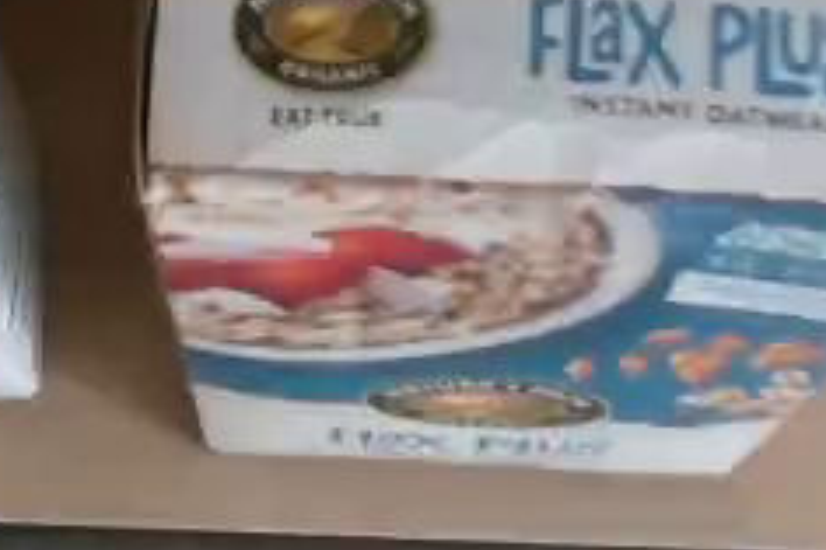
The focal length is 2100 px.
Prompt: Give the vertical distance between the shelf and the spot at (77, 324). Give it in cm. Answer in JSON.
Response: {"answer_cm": 0.0}

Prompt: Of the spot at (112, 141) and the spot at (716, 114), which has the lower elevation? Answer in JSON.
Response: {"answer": "spot at (112, 141)"}

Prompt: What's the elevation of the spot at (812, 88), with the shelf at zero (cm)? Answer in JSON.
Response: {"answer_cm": 20.5}

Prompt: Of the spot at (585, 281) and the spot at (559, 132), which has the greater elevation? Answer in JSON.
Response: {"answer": "spot at (559, 132)"}

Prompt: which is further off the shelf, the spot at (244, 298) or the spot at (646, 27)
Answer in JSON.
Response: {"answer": "spot at (646, 27)"}

